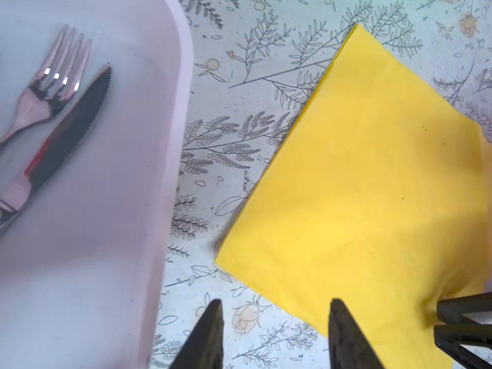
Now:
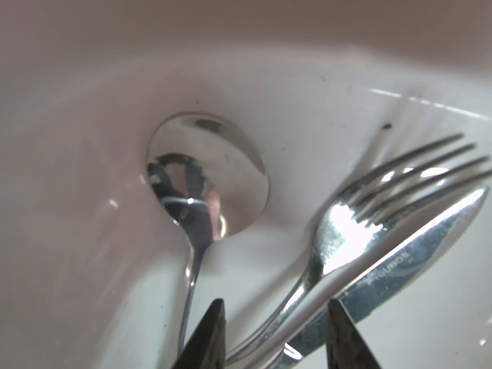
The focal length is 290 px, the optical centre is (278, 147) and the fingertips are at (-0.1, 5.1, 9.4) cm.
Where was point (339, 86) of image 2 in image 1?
[27, 25]
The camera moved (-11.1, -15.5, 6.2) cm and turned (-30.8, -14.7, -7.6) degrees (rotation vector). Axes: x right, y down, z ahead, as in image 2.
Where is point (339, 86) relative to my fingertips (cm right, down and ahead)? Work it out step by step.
Match in image 1: (27, 25)
Lens distortion: small
Corrected for the turn = (27, 25) rotated by (30.8, 14.7, 7.6) degrees = (83, -226)
Parallax in y = -226 - 86 = -312 px
Pixels from centre = -226 - 147 = -373 px
Depth = (focal length · move down - pixels from centre · move ahead) / parallax = (290 · (-15.5) - (-373) · 6.2) / (-312) = (-4495 - (-2312.6)) / (-312) = -2182.4 / (-312) = 7.0 cm
Right of the camera = (x - centre x) · depth / focal length = (339 - 278) · 7.0 / 290 = 1.5 cm
Down from the camera = (y - centre y) · depth / focal length = (86 - 147) · 7.0 / 290 = -1.5 cm
Offset = (right, down, depth) - fingertips = (1.5, -1.5, 7.0) - (-0.1, 5.1, 9.4) = (1.6, -6.6, -2.4) cm
Is that point where the fingertips would close? no
